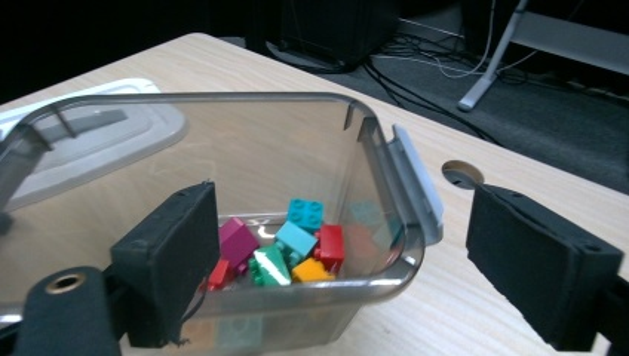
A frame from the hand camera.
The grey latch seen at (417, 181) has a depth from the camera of 19.6 cm.
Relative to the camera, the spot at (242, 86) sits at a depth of 49.8 cm.
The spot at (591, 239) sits 6.4 cm from the camera.
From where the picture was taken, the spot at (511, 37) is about 163.6 cm away.
